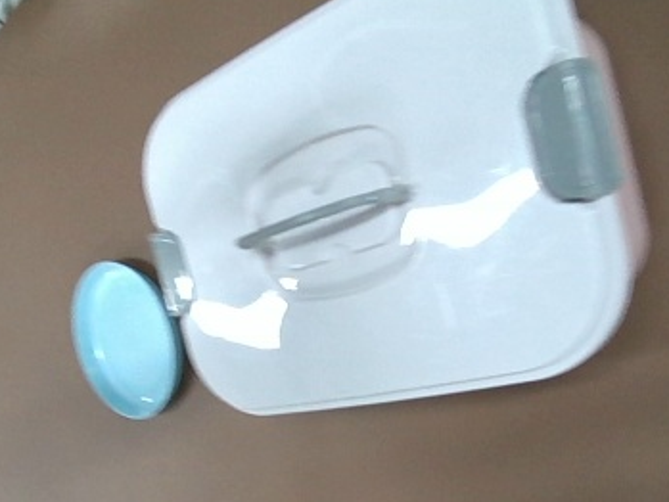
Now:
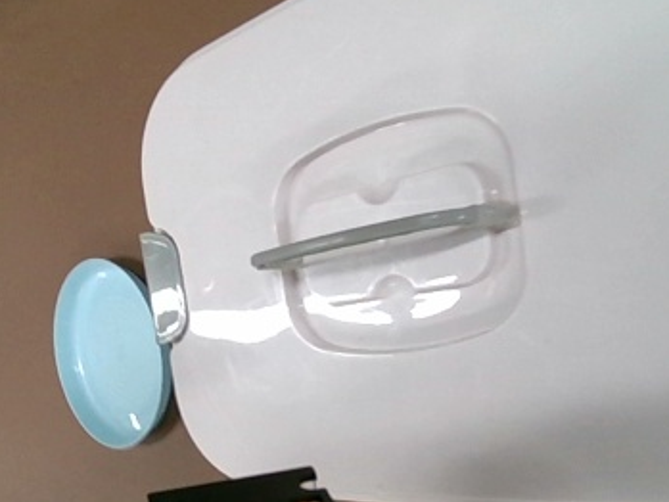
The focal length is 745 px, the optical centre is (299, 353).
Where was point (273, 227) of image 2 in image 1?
[249, 218]
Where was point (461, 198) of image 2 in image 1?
[373, 184]
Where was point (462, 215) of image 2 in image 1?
[375, 196]
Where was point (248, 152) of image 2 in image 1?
[225, 166]
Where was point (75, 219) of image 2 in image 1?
[83, 231]
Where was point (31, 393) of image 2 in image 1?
[59, 385]
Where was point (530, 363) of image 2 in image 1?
[429, 290]
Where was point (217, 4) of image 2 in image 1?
[185, 45]
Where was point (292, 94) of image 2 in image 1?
[252, 123]
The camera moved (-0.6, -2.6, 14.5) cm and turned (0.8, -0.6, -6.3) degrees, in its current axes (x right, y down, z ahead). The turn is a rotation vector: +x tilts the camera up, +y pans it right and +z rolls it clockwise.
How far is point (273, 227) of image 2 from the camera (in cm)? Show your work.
In image 1: (249, 218)
Lens distortion: small
Corrected for the turn = (249, 218) rotated by (-0.8, 0.6, 6.3) degrees = (271, 225)
Shift in x = 271 - 273 = -2 px, too small to triangulate
Estimated depth ≈ 36.8 cm
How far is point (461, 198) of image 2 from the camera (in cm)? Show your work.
In image 1: (373, 184)
Lens distortion: small
Corrected for the turn = (373, 184) rotated by (-0.8, 0.6, 6.3) degrees = (398, 204)
Shift in x = 398 - 461 = -63 px
Pixels from centre = 398 - 299 = 99 px
Depth = (focal length × move right - pixels from centre × move ahead) / shift = (745 × (-0.6) - 99 × 14.5) / (-63) = (-447 - 1435.5) / (-63) = -1882.5 / (-63) = 29.9 cm
